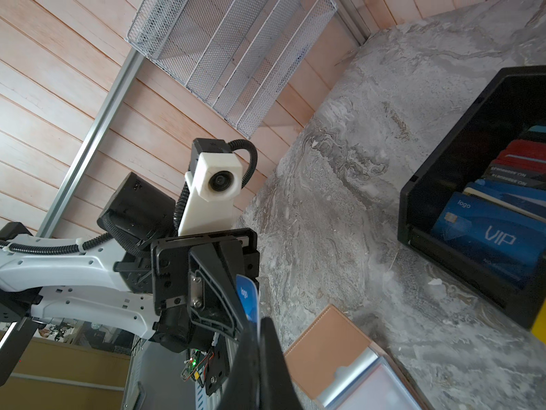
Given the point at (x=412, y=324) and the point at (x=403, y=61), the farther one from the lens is the point at (x=403, y=61).
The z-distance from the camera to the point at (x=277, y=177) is 0.644 m.
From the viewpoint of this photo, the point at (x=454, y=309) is 0.245 m away.
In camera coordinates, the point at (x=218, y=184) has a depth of 0.176 m.
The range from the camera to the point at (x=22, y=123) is 0.501 m.
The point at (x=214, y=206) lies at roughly 0.198 m from the camera.
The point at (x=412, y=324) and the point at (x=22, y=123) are 0.850 m apart.
